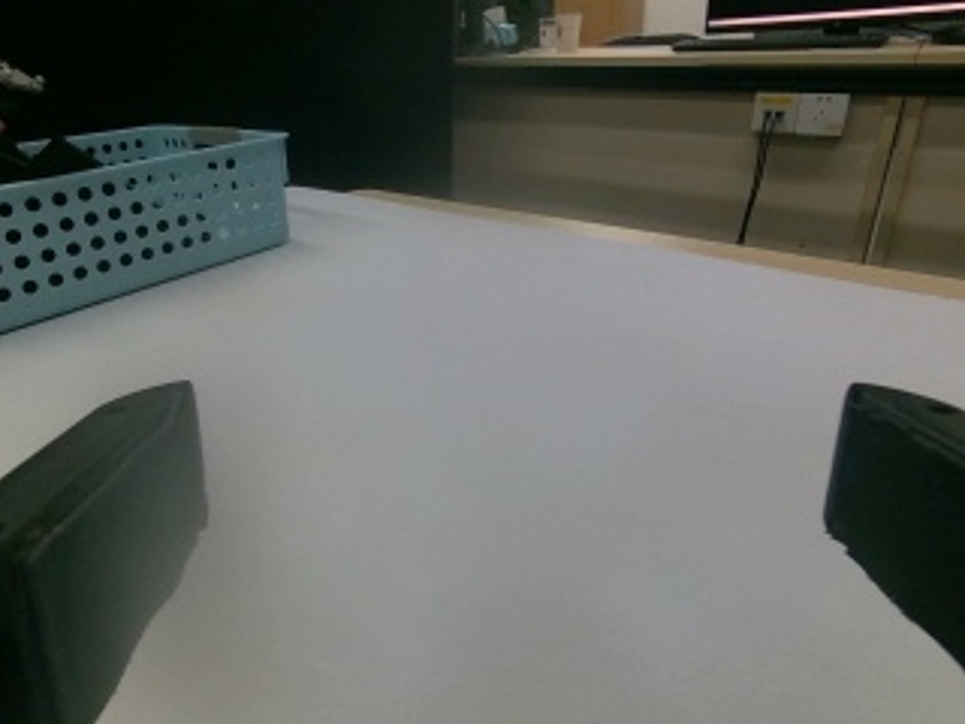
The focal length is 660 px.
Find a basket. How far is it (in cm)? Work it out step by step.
Position in the image: (58, 245)
Opposite edges: (43, 182), (81, 310)
Span in pixels = √((81 − 43)² + (310 − 182)²) = 134 px
Real span ≈ 8.0 cm
Distance from the camera = focal length × real span ÷ span in pixels = 660 × 8.0 ÷ 134 = 39.4 cm
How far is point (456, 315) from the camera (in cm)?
38.3
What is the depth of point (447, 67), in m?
1.366
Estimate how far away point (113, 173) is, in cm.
40.5
